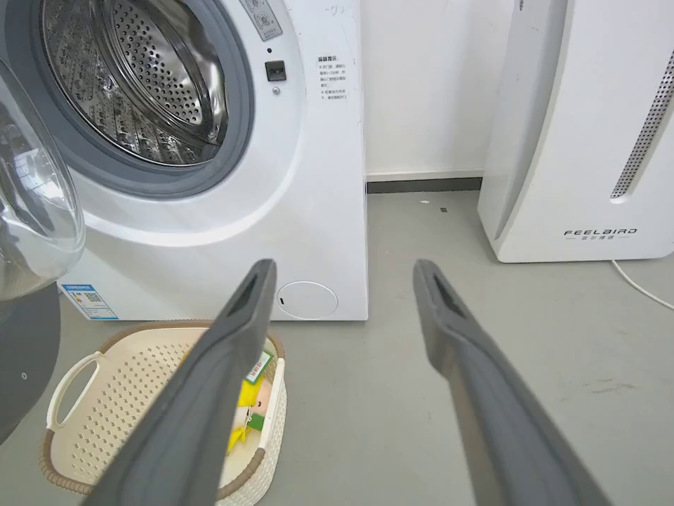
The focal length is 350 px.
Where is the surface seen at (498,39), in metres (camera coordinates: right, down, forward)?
(0.369, -0.489, 0.773)

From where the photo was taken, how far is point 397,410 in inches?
22.66

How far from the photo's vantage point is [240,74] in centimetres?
40.9

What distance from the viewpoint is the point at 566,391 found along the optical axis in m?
0.572

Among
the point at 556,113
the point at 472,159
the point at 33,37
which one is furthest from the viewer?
the point at 472,159

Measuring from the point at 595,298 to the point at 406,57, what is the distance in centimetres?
68.0

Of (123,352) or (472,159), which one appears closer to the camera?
(123,352)

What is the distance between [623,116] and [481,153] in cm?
43.5

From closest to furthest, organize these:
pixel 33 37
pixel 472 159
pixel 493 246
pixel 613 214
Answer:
pixel 33 37, pixel 613 214, pixel 493 246, pixel 472 159

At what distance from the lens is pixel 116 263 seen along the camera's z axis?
61.6 centimetres

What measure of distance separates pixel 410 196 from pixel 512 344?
0.543m

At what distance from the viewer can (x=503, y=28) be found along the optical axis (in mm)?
758

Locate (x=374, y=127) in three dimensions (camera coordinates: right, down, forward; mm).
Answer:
(100, -342, 934)

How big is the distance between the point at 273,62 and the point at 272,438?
0.457 m

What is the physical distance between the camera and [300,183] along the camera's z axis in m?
0.481

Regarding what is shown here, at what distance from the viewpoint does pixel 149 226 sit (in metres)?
0.573

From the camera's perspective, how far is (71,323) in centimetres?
78.9

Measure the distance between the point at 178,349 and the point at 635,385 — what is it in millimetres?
768

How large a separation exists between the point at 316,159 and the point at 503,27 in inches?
24.83

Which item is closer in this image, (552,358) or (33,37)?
(33,37)

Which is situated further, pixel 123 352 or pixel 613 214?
pixel 613 214

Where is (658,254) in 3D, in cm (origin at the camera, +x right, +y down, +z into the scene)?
(70.1, 0.4, 73.2)

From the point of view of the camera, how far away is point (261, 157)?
1.574ft
